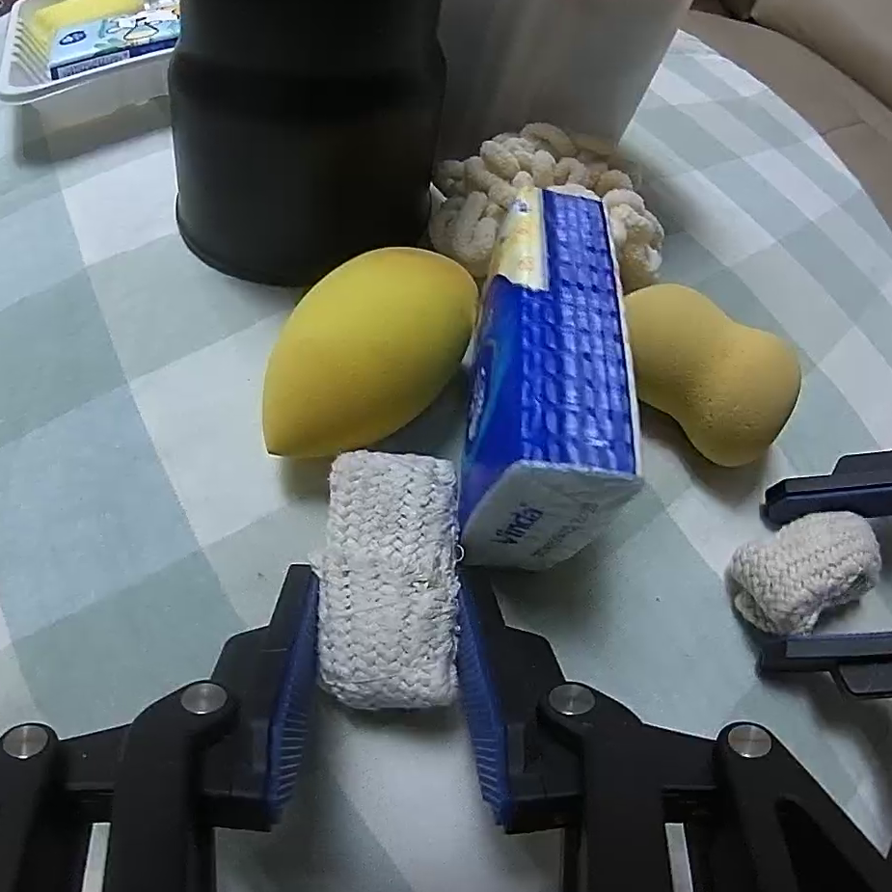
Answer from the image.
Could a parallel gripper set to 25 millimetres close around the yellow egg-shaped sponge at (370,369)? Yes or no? No.
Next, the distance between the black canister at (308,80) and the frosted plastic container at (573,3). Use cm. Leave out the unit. 8.2
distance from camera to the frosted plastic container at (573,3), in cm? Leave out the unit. 12.9
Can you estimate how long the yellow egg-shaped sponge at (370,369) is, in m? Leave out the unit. 0.058
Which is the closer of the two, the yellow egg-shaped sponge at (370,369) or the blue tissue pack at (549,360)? blue tissue pack
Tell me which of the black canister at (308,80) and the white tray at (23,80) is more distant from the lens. white tray
